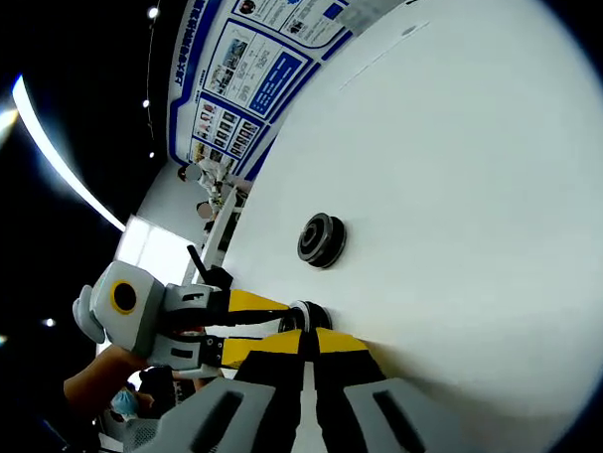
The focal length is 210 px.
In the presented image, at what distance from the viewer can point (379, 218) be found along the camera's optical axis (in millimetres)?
136

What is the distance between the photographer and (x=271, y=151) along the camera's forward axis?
30.16 inches

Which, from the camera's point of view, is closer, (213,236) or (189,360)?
(189,360)

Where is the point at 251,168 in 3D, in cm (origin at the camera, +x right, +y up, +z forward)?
(-88.8, 103.6, 358.0)

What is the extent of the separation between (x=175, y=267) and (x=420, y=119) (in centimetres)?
415.3

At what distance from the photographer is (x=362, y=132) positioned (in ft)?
0.698

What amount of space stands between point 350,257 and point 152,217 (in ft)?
14.367

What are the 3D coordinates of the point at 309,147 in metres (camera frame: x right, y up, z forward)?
(0.014, 0.142, 0.360)

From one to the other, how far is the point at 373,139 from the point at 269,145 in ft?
10.097

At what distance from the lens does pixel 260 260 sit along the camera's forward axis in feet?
1.036

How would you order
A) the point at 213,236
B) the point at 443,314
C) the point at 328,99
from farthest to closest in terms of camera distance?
the point at 213,236, the point at 328,99, the point at 443,314

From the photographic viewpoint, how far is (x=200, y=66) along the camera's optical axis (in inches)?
70.09

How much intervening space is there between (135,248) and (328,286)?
14.202 feet

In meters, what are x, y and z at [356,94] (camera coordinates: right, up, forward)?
(0.087, 0.215, 0.285)

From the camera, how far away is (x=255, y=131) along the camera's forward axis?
2.772 m

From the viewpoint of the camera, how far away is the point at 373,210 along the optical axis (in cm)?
14.6

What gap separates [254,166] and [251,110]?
1.207 meters

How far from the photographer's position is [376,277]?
11.7cm

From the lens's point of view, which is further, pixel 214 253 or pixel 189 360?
pixel 214 253

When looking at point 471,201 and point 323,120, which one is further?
point 323,120

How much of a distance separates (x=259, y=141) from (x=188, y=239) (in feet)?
7.429

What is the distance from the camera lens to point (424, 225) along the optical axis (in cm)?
10.1

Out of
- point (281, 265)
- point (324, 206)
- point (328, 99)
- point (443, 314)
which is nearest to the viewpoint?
point (443, 314)
